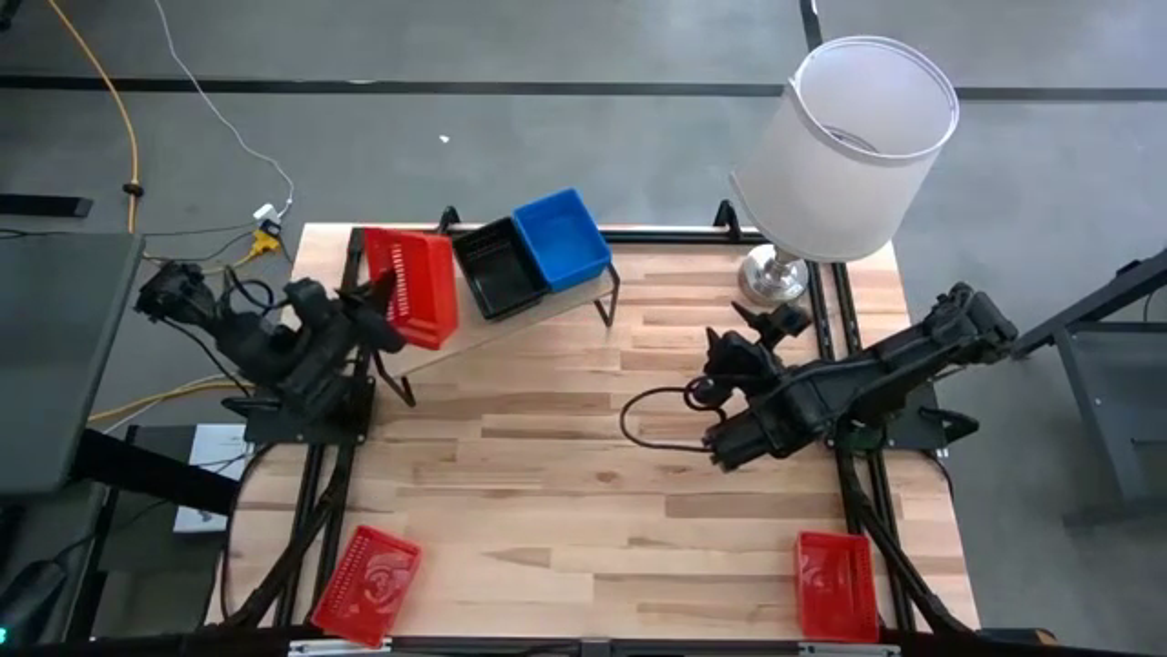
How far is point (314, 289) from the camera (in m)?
0.702
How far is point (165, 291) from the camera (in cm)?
78.5
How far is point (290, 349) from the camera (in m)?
0.697
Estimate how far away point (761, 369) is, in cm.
71.2
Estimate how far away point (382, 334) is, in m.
0.705
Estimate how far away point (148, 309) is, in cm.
81.5
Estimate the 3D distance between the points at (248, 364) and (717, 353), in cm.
54.9
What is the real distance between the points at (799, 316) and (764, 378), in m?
0.087
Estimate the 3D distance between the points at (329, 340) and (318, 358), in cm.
2.6
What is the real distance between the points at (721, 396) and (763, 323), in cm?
11.5
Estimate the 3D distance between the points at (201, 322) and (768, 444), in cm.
74.3
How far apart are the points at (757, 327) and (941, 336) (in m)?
0.205
